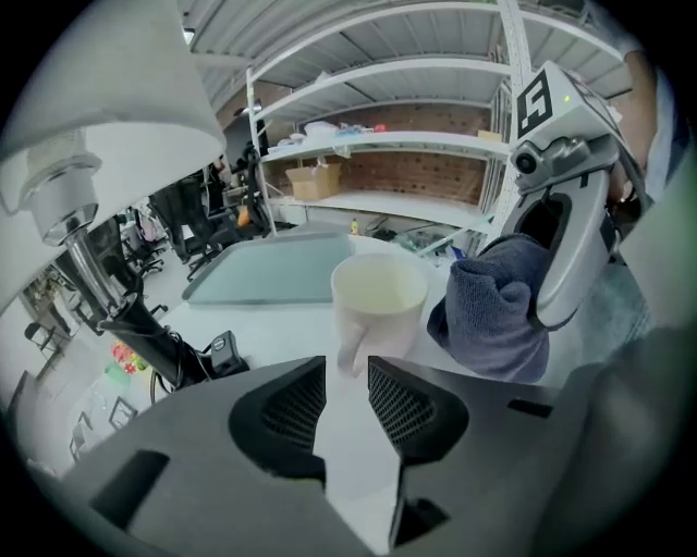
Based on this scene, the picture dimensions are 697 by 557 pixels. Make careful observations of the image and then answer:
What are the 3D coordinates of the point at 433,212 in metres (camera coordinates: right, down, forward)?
(0.516, -0.392, 0.889)

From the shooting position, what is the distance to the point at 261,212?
144.1cm

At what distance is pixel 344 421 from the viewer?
0.387 feet

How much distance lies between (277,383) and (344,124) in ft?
5.469

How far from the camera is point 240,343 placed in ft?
0.608

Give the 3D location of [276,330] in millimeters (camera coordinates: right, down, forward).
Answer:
(-95, 70, 202)

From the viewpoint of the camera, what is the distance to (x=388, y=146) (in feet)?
3.743

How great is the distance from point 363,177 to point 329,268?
1.587 meters

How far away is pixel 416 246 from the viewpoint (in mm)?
1262

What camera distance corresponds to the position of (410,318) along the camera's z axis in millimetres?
117

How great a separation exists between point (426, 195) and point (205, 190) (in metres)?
2.160

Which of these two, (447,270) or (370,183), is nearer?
(447,270)

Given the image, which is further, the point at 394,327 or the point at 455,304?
the point at 394,327

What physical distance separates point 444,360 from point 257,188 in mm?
1960

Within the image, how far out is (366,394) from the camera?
0.450 ft

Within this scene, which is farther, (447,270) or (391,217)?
(391,217)

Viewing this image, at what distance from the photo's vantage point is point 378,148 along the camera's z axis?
120.3 cm
